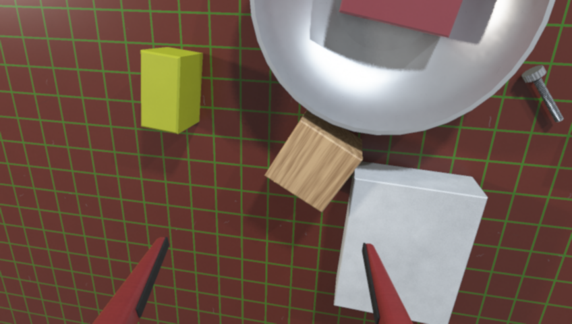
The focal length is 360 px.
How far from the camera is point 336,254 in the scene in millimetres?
364

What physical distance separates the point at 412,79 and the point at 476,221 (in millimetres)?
121

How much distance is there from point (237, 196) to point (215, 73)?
0.120 m

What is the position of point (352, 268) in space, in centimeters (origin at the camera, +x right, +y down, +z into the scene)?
(5.8, 9.3, 31.6)

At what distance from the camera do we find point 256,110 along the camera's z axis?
0.327m

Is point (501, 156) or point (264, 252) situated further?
point (264, 252)

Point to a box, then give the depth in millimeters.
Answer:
[409, 237], 296 millimeters

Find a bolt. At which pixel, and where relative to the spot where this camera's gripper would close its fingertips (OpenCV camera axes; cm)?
(542,90), offset (19.9, -8.4, 13.7)

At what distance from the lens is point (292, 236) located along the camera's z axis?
36.6cm

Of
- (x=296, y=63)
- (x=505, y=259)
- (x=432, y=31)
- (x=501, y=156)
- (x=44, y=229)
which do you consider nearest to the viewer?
(x=432, y=31)

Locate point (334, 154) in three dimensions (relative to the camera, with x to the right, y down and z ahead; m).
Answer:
(0.036, -0.006, 0.271)

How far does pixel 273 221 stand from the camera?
0.364 m

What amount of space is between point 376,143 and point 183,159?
18.6cm

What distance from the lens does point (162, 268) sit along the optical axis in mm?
413

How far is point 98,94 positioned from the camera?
0.352 meters

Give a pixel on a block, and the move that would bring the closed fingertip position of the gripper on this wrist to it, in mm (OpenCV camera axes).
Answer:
[316, 160], offset (31, -31, 141)

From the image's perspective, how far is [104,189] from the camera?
390 millimetres

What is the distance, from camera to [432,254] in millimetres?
297

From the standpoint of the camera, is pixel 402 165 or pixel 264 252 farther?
pixel 264 252

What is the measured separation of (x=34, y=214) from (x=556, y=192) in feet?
1.746
